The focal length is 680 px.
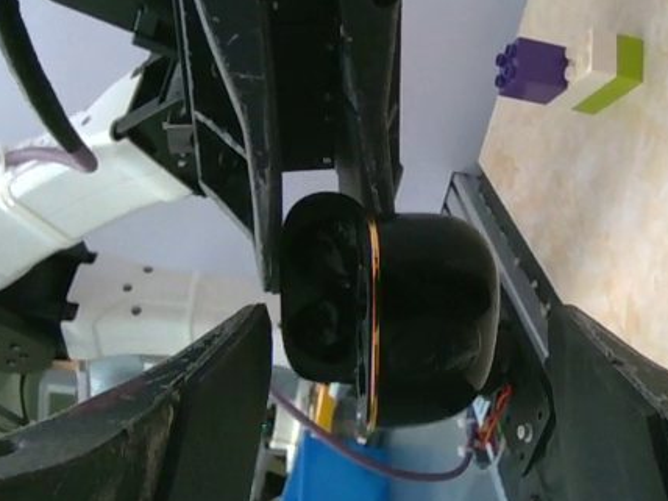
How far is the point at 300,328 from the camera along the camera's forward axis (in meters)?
0.159

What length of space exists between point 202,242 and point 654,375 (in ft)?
2.520

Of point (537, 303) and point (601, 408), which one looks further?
point (537, 303)

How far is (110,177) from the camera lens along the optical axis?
370 mm

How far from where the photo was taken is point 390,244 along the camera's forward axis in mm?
147

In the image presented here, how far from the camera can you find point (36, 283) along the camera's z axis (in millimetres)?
481

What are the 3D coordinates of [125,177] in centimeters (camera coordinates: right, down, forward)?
(-10.6, -3.8, 36.7)

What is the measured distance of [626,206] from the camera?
16.40 inches

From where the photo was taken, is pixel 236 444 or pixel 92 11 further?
pixel 92 11

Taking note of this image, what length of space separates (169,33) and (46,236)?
16.9 cm

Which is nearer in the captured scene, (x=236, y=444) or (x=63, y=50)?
(x=236, y=444)

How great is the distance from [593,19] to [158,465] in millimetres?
515

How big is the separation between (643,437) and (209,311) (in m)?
0.435

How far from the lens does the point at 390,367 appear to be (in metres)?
0.145

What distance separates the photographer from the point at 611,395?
0.319 feet

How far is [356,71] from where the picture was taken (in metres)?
0.183

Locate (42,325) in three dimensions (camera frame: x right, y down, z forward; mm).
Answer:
(-191, 49, 481)

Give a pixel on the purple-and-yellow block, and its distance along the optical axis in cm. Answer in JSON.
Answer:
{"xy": [570, 72], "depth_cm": 43.8}
